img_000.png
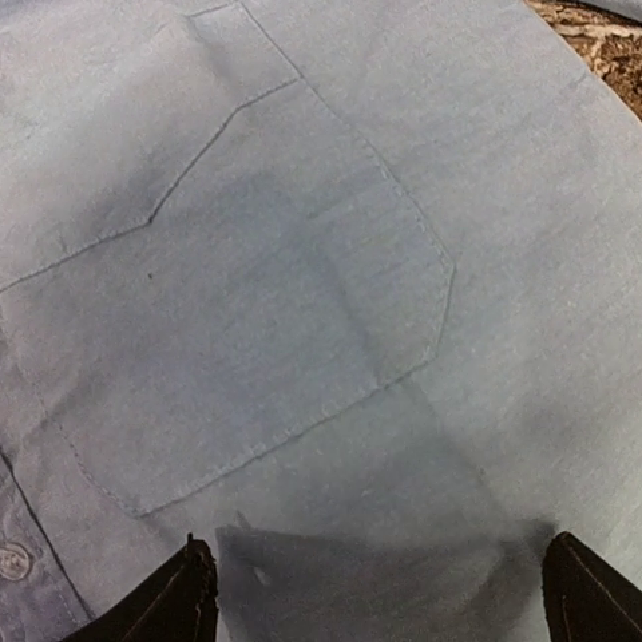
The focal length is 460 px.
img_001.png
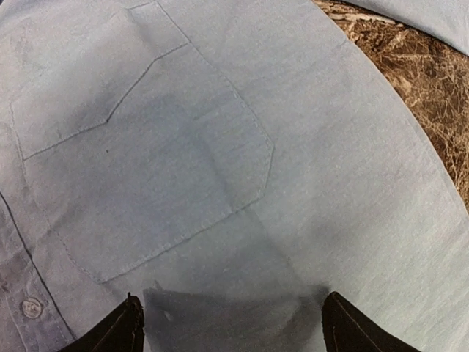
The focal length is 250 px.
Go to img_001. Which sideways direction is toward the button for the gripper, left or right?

left

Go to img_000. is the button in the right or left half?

left

